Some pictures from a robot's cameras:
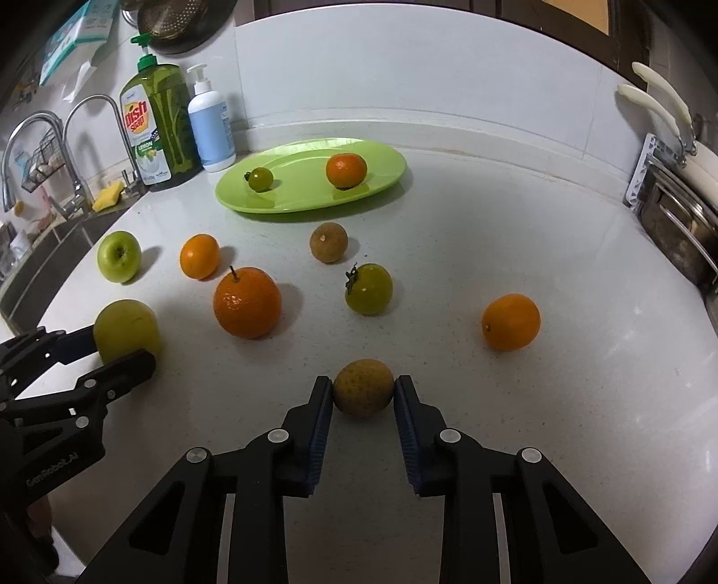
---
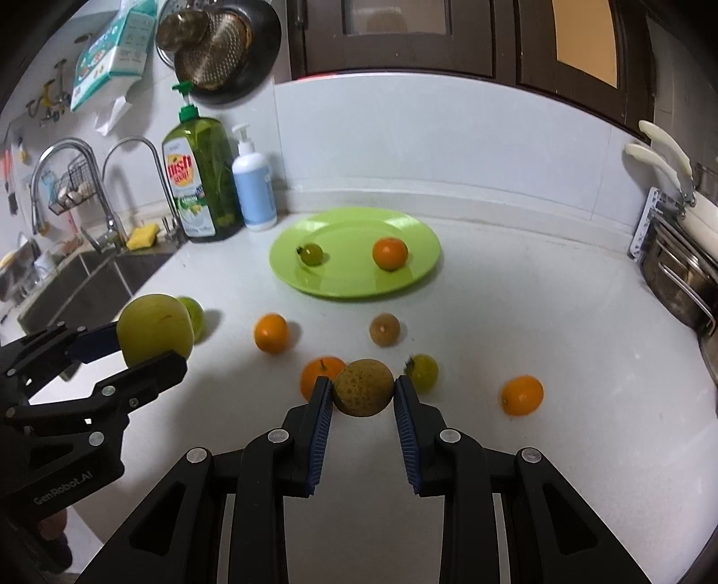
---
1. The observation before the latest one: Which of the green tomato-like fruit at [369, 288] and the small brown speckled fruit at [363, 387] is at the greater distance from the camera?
The green tomato-like fruit.
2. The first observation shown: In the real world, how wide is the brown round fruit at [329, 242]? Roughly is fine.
26 mm.
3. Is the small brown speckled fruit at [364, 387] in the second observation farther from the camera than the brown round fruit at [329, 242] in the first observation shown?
No.
